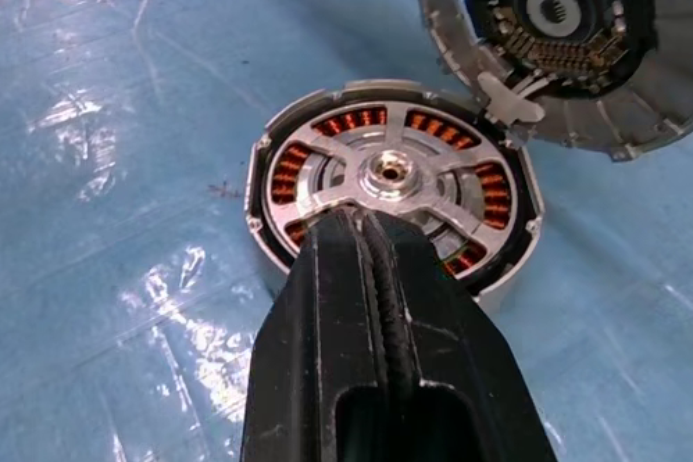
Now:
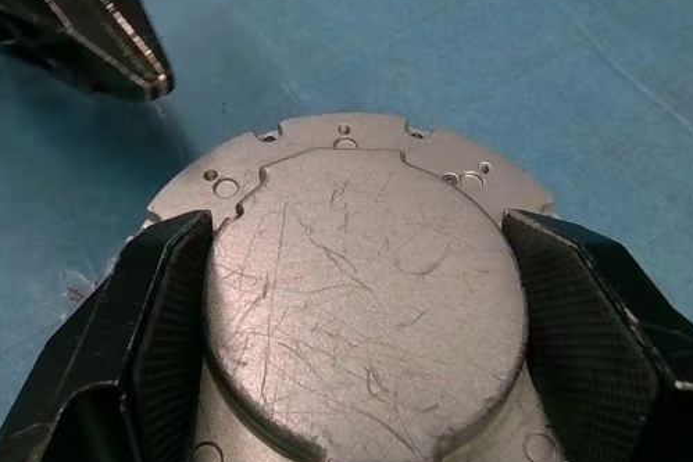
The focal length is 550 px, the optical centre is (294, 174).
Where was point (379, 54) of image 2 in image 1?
[403, 55]
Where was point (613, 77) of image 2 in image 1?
hidden
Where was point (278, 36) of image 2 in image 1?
[333, 45]
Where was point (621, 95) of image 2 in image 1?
hidden
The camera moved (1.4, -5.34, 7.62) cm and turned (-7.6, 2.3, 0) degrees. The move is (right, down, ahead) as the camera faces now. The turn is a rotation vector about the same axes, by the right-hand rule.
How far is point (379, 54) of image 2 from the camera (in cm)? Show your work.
Match in image 1: (403, 55)
Lens distortion: small
Without the rotation = (403, 55) rotated by (7.6, -2.3, 0) degrees = (384, -23)
Disparity in y = -23 - 54 = -77 px
Pixels from centre = -23 - 174 = -197 px
Depth = (focal length × move down - pixels from centre × move ahead) / disparity = (550 × (-5.34) - (-197) × 7.62) / (-77) = (-2937 - (-1501.14)) / (-77) = -1435.86 / (-77) = 18.6 cm
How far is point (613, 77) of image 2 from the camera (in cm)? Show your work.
Match in image 1: hidden, so can't triangulate
Depth by eye ≈ 18.0 cm
